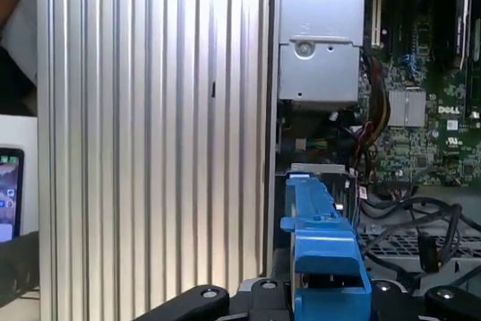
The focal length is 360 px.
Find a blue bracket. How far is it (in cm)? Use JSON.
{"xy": [331, 315], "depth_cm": 9.9}
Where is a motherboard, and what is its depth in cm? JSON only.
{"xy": [468, 73], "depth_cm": 43.0}
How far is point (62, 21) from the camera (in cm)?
45.3
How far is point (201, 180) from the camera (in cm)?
46.1
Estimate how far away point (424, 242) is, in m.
0.240
